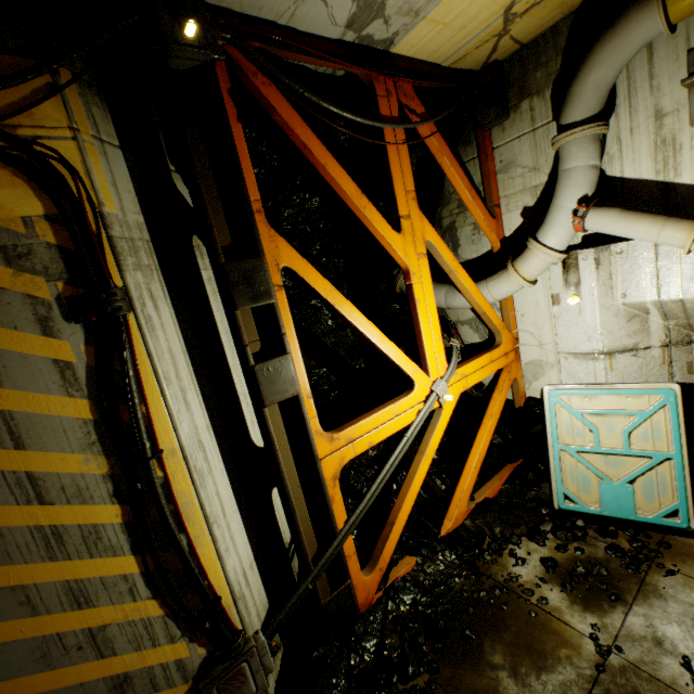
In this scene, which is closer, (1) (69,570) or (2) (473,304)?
(1) (69,570)

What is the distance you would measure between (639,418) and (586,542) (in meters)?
1.94

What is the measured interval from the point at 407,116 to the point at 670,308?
4.61 meters

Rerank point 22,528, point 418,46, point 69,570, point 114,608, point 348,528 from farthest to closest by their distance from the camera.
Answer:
point 418,46, point 348,528, point 114,608, point 69,570, point 22,528

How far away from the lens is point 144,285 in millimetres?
3092

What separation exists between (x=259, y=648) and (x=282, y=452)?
1.92 metres

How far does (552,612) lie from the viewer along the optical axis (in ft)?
13.8

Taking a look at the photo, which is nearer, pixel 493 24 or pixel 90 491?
pixel 90 491

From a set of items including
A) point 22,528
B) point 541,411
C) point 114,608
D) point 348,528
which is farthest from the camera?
point 541,411

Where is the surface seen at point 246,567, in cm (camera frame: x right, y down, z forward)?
(-109, 240, 377)

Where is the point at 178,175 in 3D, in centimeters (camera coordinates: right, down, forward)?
(-192, -195, 395)

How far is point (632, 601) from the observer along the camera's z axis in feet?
13.5

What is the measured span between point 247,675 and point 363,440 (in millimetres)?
2587

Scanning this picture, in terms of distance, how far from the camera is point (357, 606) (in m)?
4.39

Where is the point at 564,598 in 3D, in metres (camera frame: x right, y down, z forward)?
(2.71, 3.13, 4.32)

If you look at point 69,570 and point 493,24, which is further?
point 493,24

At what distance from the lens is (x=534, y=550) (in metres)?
5.08

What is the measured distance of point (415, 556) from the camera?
5.13 meters

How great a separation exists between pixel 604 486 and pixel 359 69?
21.6ft

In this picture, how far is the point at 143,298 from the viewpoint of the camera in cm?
305

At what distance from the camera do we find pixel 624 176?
476 centimetres

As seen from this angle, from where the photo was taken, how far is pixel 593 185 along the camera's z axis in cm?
467

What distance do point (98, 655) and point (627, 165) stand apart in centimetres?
791
